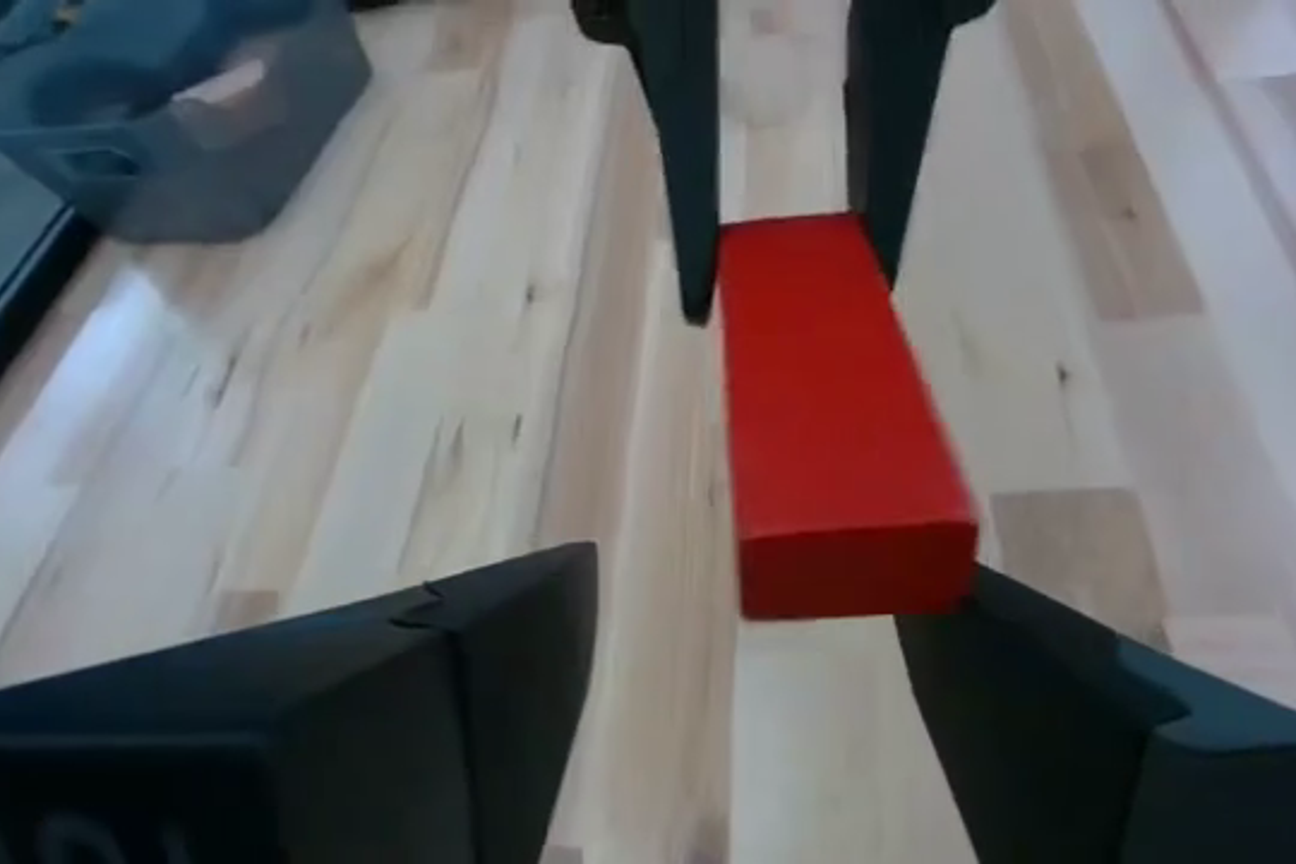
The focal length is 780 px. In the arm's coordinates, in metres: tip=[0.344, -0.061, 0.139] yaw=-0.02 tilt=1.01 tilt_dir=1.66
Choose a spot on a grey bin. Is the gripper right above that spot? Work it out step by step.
Grey bin: at (169, 116)
Spot straight below the gripper: (742, 576)
Gap right in the image ≈ -0.281 m
Gap up in the image ≈ 0.315 m
Image right, in the arm's axes = (cos(yaw), sin(yaw)) = (cos(-0.02), sin(-0.02)) = (1.000, -0.020)
Image up, in the arm's axes = (-sin(yaw), cos(yaw)) = (0.020, 1.000)
Move = gap right * image right + gap up * image up = -0.281 * (1.000, -0.020) + 0.315 * (0.020, 1.000) = (-0.275, 0.321) m
Goal = tip + move = (0.344, -0.061) + (-0.275, 0.321) = (0.069, 0.260) m
Distance to move = sqrt((-0.275)^2 + 0.321^2) = 0.423 m
Lined up (within 0.02 m)? 0.423 >= 0.02, so no
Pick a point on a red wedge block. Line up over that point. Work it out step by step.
Red wedge block: at (850, 500)
Spot straight below the gripper: (742, 576)
Gap right in the image ≈ 0.014 m
Gap up in the image ≈ -0.008 m, after correcting for the viewing angle (in raw pixels, the point is above the landing spot)
Image right, in the arm's axes = (cos(yaw), sin(yaw)) = (cos(-0.02), sin(-0.02)) = (1.000, -0.020)
Image up, in the arm's axes = (-sin(yaw), cos(yaw)) = (0.020, 1.000)
Move = gap right * image right + gap up * image up = 0.014 * (1.000, -0.020) + (-0.008) * (0.020, 1.000) = (0.014, -0.008) m
Goal = tip + move = (0.344, -0.061) + (0.014, -0.008) = (0.358, -0.069) m
Distance to move = sqrt(0.014^2 + (-0.008)^2) = 0.016 m
Lined up already (within 0.02 m)? 0.016 < 0.02, so yes
